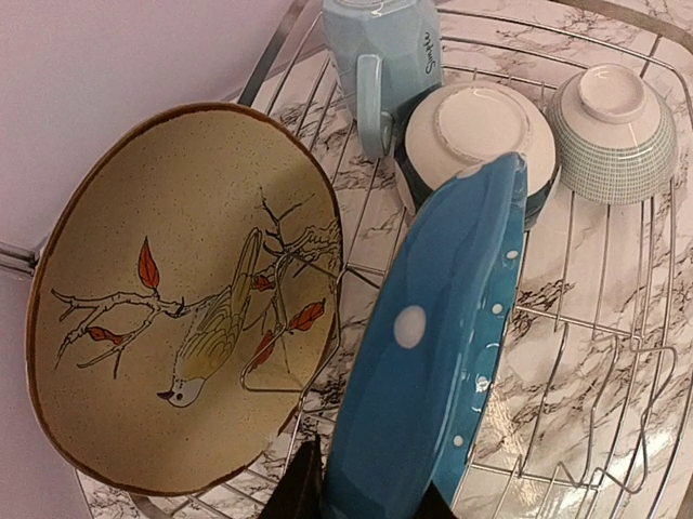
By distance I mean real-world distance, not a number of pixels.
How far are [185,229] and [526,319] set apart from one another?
0.746ft

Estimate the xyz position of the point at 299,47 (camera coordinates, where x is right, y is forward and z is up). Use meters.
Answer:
(-0.058, 0.342, 0.237)

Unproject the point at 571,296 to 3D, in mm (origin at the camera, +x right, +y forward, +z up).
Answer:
(162, 239, -22)

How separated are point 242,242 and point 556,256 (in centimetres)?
22.0

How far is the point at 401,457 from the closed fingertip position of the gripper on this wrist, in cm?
3.0

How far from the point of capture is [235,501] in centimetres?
25.8

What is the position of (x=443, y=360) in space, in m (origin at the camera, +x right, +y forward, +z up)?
(0.018, 0.070, -0.019)

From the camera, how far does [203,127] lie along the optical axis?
0.444ft

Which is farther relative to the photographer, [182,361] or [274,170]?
[274,170]

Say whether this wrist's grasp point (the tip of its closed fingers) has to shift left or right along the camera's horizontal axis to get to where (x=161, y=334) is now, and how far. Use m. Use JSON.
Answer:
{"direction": "left", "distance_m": 0.088}

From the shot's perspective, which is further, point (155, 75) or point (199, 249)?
point (155, 75)

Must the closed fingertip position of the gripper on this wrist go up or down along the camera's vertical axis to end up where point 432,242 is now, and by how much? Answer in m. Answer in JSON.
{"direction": "up", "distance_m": 0.059}

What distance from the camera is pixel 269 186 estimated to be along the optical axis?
0.189m

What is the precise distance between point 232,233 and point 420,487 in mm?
150

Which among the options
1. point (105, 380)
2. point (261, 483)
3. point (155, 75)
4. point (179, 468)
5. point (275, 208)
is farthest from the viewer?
point (155, 75)

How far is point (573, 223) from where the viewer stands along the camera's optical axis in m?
0.250

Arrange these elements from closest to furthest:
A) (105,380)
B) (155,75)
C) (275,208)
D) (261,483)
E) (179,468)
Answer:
(105,380), (179,468), (275,208), (261,483), (155,75)

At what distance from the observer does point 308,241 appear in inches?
9.00

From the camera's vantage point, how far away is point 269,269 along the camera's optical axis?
0.686 ft

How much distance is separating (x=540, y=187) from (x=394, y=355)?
16.1 cm

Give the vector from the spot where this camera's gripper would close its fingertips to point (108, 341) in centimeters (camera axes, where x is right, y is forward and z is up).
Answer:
(-10.1, 3.2, 2.3)

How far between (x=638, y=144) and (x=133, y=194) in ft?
0.891

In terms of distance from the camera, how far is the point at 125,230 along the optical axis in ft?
0.406

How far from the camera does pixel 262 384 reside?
0.705ft

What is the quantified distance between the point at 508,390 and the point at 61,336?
26.2 cm

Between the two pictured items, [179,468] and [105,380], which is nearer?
[105,380]

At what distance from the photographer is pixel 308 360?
0.796 ft
